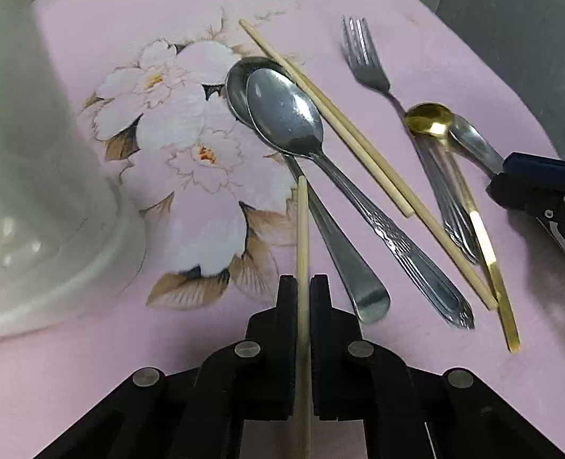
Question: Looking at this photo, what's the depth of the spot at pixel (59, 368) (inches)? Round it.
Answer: approx. 4 in

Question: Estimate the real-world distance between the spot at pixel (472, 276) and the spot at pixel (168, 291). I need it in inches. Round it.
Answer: approx. 5 in

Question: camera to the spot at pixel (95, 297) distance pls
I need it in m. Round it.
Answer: approx. 0.11 m

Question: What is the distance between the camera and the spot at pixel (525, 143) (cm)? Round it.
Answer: approx. 18 cm

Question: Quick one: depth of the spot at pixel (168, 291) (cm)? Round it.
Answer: approx. 12 cm

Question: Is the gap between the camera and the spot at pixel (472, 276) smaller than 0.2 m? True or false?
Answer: true

